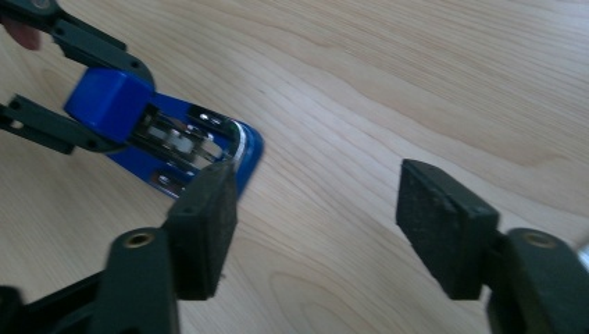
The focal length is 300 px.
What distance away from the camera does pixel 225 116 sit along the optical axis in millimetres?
175

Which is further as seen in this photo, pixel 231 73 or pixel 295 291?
pixel 231 73

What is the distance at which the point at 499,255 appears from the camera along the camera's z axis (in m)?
0.07

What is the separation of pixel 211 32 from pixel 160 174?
0.374 ft

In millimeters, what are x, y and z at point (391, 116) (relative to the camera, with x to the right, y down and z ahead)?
(53, -28, 166)

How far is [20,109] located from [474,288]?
0.16m

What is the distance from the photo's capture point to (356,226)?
152 mm

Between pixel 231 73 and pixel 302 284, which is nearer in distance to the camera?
pixel 302 284

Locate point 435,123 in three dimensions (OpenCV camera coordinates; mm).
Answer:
(75, -23, 159)

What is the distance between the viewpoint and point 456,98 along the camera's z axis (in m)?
0.16

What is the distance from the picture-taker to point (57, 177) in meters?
0.21

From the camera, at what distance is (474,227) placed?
2.70 inches

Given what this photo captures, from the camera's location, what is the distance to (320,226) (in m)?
0.16

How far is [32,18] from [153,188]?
0.10 m

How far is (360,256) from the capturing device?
147 millimetres

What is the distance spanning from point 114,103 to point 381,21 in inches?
6.19

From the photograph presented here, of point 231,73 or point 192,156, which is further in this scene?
point 231,73
